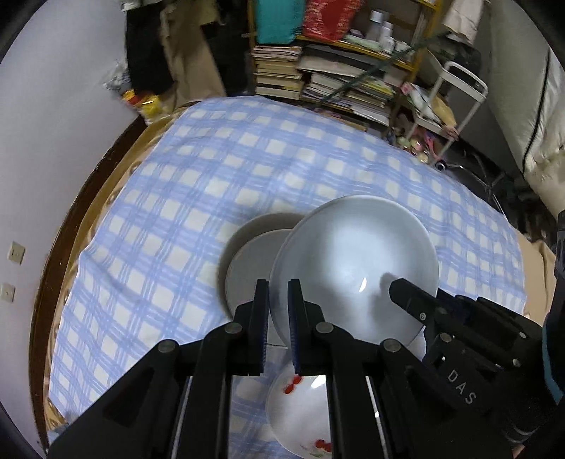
1. Is the point at <227, 113> nearer to the camera than the point at <272, 358>, or the other way round? Reply in plain English.
Looking at the point at <272, 358> and the point at <227, 113>, what sits nearer the lens is the point at <272, 358>.
2. Is the point at <218, 204> nearer to the camera than the point at <165, 335>, or the other way round? Reply in plain English.
Looking at the point at <165, 335> and the point at <218, 204>, what sits nearer the lens is the point at <165, 335>.
3. Is the point at <302, 149> nearer to the camera than the point at <153, 133>, or the other way round? Reply in plain English.
Looking at the point at <153, 133> and the point at <302, 149>, what sits nearer the lens is the point at <302, 149>.
